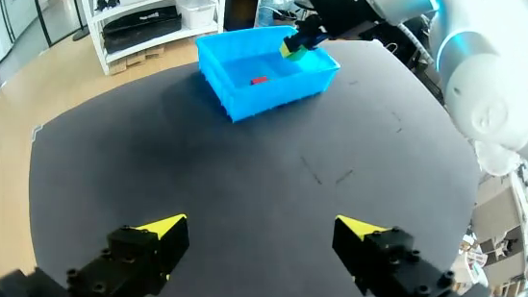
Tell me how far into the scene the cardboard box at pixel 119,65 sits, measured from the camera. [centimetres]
130.8

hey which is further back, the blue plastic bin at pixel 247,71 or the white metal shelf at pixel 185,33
white metal shelf

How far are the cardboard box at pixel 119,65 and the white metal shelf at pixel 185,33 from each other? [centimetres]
63.8

